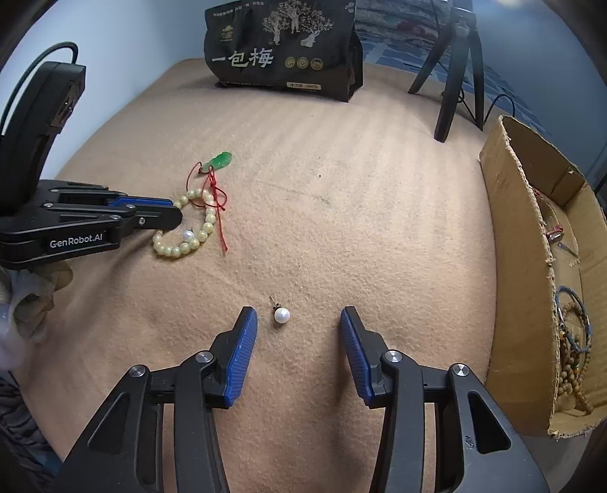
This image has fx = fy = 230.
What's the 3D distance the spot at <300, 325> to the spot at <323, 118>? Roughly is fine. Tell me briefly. Just about 0.20 m.
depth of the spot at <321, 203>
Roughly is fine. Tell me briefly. It's roughly 0.16 m from the lens.
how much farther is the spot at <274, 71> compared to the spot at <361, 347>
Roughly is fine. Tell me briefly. 0.16 m behind.
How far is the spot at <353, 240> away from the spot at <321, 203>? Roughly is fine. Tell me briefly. Straight line: 0.04 m.
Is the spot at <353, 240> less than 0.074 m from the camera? nope
